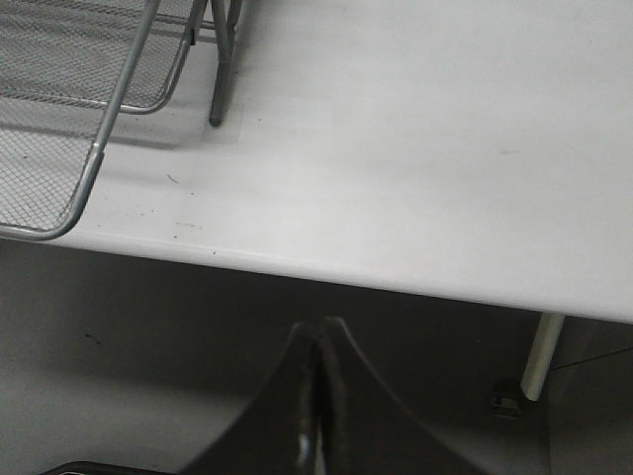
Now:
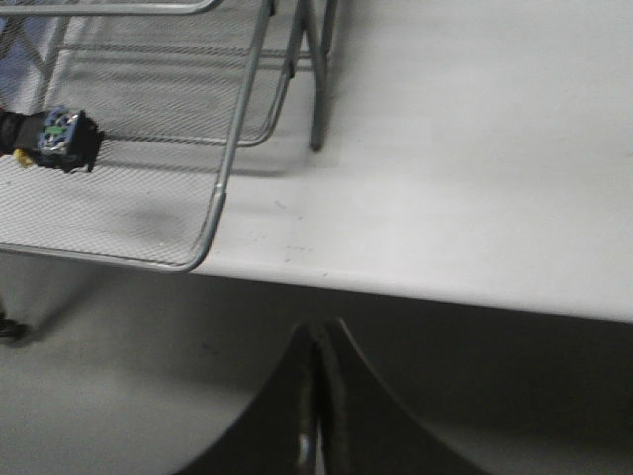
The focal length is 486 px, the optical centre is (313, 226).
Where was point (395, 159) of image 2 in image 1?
[295, 142]
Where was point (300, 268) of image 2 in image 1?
[189, 246]
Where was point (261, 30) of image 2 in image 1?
out of view
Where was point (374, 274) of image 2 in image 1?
[266, 255]
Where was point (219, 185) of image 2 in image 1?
[96, 145]
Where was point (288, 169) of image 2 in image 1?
[184, 142]
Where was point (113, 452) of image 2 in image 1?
out of view
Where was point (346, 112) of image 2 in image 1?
[249, 90]
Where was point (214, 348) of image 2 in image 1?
[97, 337]
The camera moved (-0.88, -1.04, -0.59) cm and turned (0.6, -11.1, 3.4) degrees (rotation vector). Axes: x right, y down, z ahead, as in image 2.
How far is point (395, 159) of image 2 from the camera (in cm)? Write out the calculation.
Same point in image 1: (295, 142)
Lens distortion: small
With the camera's turn undone = (295, 142) rotated by (-0.6, 11.1, -3.4) degrees = (385, 145)
Parallax in y = 145 - 159 = -14 px
Pixels from centre = 145 - 226 = -81 px
Depth = (focal length * move down - pixels from centre * move ahead) / parallax = (486 * (-1.04) - (-81) * (-0.59)) / (-14) = (-505.44 - 47.79) / (-14) = -553.23 / (-14) = 39.5 cm
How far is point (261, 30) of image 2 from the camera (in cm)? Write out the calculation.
Same point in image 1: out of view, so can't triangulate
Estimated depth ~ 30.6 cm
